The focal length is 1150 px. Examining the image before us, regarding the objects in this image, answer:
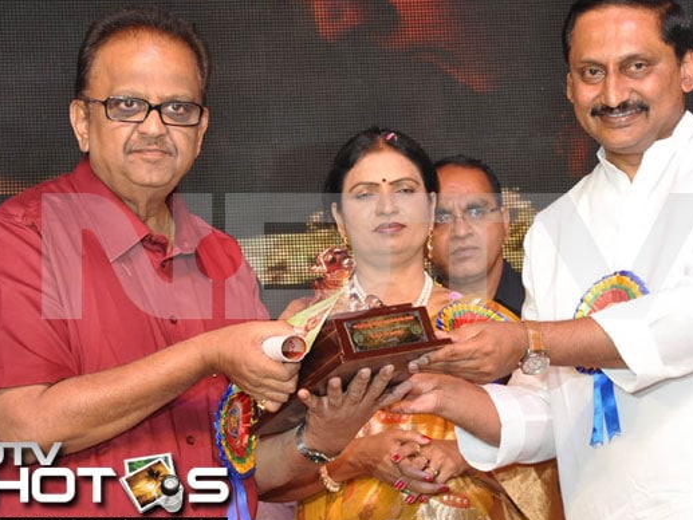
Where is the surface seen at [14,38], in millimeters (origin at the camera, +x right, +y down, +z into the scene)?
(-1126, -752, 3935)

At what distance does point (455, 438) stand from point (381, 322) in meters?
0.80

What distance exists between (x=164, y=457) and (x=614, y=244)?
108 cm

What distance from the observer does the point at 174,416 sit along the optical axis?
88.4 inches

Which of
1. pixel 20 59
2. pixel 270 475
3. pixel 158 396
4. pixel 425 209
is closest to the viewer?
pixel 158 396

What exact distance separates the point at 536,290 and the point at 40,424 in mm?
1185

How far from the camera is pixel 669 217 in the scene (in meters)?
2.43

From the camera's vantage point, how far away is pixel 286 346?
200 centimetres

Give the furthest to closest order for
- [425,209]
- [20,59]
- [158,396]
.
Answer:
[20,59], [425,209], [158,396]

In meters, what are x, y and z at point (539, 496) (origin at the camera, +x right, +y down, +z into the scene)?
(0.47, 0.57, 2.79)

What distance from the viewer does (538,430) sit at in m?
2.62

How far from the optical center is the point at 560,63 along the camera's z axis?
13.4 ft

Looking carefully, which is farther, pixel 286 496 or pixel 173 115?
pixel 286 496

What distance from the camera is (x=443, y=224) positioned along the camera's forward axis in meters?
3.60

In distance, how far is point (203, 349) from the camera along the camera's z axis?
6.73 ft

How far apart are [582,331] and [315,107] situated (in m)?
1.98

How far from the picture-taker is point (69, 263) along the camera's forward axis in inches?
84.8

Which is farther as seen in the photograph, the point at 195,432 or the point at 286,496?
the point at 286,496

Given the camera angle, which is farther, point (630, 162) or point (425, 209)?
point (425, 209)

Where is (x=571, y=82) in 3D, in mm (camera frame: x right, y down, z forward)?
(527, -416, 2685)

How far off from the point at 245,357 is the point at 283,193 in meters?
2.00

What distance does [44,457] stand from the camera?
209cm

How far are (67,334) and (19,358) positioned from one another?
0.10 m
